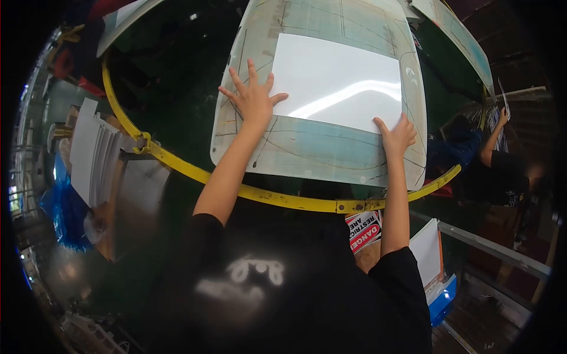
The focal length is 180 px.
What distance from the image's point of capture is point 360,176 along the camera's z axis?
439 mm

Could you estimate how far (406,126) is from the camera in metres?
0.363

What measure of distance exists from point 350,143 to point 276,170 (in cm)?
19.0

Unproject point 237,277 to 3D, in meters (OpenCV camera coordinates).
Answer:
(-0.061, 0.121, 0.197)

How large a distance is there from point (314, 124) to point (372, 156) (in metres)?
0.179

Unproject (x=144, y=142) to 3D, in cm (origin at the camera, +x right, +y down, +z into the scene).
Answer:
(-50.5, -13.6, 48.7)

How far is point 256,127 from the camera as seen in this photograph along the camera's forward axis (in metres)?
0.333

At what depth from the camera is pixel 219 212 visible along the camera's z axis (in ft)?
1.013

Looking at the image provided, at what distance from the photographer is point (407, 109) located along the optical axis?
41.1 cm

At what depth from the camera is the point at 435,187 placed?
1.975ft

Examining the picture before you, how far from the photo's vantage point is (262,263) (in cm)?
23.3

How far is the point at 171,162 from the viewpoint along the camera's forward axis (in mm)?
521

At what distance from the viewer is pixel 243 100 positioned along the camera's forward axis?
1.115 ft

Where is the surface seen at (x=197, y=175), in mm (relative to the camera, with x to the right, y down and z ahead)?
(-286, -14, 526)

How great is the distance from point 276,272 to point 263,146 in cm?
26.5

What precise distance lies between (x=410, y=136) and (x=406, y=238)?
244mm
